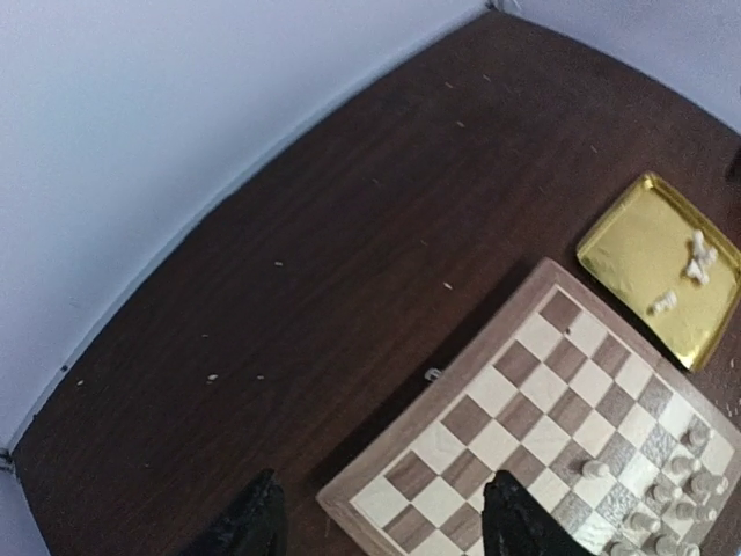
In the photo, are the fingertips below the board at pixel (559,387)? Yes
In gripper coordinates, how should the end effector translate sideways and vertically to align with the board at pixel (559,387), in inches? Right 5.6 inches / down 4.1 inches
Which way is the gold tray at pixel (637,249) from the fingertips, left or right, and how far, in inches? Right 10.5 inches
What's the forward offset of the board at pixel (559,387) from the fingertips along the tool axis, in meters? 0.167 meters
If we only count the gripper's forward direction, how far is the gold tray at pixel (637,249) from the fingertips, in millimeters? 276 millimeters
